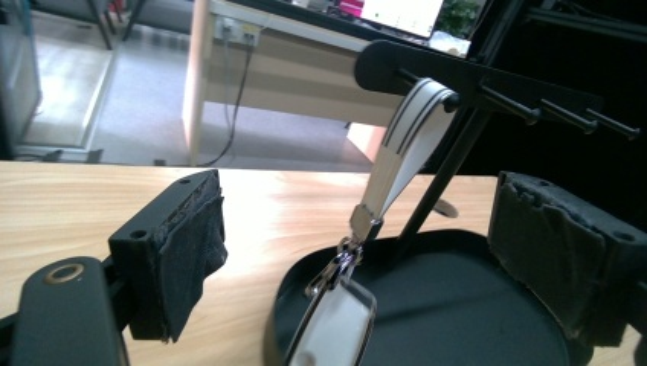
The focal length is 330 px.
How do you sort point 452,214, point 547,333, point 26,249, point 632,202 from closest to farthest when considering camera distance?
point 26,249 → point 547,333 → point 452,214 → point 632,202

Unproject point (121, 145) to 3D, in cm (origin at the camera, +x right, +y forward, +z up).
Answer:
(-96.1, 156.3, 17.9)

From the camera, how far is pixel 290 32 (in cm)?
135.9

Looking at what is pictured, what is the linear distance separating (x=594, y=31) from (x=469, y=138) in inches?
47.30

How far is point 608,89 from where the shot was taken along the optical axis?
1084 mm

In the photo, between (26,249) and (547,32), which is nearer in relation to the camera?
(26,249)

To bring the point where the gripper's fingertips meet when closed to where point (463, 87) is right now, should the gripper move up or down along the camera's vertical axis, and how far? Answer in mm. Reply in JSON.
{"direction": "up", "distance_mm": 64}

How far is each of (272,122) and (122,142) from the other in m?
0.957

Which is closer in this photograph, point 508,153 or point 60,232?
point 60,232

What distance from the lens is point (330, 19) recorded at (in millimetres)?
1048

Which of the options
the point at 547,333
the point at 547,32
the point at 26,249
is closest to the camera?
the point at 26,249

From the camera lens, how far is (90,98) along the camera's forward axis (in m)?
1.858

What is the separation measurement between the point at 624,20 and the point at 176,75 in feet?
8.641

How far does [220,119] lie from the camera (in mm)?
2006

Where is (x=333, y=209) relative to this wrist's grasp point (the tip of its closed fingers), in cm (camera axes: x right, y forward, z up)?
(0.2, 26.7, -2.3)

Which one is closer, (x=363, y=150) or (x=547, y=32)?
(x=547, y=32)

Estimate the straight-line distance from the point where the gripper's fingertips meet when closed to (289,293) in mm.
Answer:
153

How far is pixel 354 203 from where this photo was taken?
405mm

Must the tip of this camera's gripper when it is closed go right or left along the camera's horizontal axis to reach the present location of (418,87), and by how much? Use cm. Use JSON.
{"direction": "right", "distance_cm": 3.3}

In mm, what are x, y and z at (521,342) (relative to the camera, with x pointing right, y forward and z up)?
(172, 286, -139)

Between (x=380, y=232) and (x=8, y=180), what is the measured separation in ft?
1.136

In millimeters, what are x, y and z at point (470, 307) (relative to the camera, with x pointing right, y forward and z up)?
(136, 304, -115)

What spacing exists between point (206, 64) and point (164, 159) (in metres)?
0.519

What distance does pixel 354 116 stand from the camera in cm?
172.8

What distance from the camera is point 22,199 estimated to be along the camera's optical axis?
10.35 inches

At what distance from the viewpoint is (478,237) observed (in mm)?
362

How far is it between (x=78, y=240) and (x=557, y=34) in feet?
5.057
